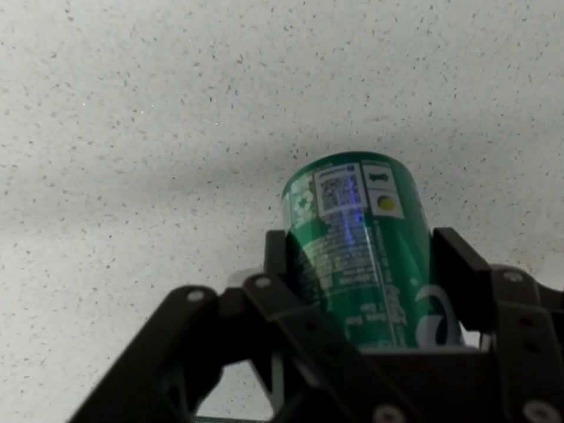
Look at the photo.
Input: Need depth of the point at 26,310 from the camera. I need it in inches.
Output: 11.9
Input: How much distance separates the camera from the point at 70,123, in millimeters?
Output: 265
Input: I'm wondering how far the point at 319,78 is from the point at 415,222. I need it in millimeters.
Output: 159
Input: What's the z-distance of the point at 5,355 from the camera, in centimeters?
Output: 31.1
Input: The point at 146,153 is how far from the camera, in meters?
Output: 0.278
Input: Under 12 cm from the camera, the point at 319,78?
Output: no
